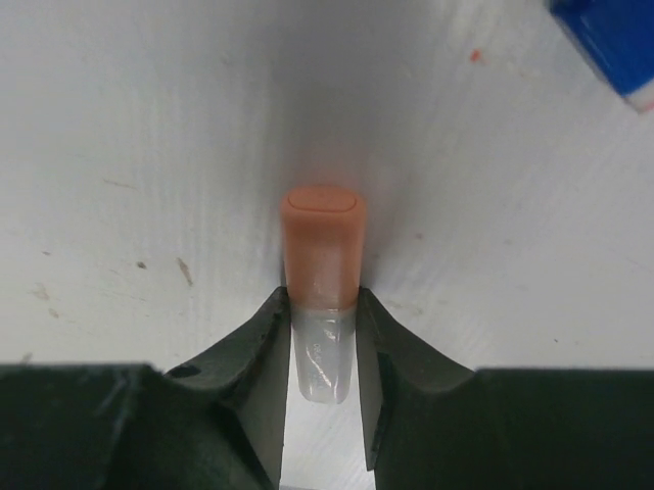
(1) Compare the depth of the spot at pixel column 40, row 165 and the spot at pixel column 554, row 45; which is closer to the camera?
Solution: spot at pixel column 554, row 45
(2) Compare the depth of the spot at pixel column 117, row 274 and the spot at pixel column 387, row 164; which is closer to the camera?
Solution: spot at pixel column 387, row 164
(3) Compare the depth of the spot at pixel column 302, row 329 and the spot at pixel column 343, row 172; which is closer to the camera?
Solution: spot at pixel column 343, row 172
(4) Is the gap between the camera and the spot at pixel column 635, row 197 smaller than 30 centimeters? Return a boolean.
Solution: true
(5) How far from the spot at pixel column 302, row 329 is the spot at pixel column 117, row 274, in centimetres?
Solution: 7.6
